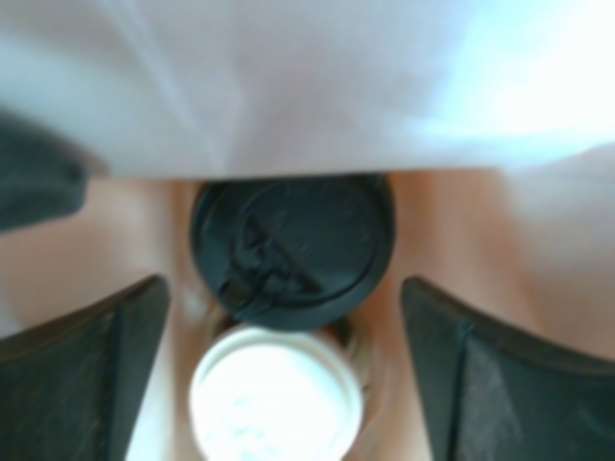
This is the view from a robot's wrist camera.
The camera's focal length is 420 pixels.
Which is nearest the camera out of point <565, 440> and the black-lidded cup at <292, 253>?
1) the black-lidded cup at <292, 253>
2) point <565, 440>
2) point <565, 440>
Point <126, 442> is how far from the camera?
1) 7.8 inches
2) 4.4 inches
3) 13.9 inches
2) 4.4 inches
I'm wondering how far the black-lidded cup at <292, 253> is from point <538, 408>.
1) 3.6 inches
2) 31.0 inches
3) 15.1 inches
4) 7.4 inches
1) 3.6 inches
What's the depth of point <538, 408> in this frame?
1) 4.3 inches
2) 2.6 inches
2) 2.6 inches
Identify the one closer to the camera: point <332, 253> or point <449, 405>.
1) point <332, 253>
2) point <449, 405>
2) point <449, 405>
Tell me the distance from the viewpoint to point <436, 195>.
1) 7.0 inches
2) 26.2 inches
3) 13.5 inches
1) 7.0 inches
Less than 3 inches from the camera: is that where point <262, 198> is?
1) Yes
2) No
2) No
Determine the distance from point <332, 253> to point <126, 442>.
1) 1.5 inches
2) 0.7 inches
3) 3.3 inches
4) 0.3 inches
3) 3.3 inches
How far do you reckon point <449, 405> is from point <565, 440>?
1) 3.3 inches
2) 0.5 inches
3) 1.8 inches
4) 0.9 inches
3) 1.8 inches
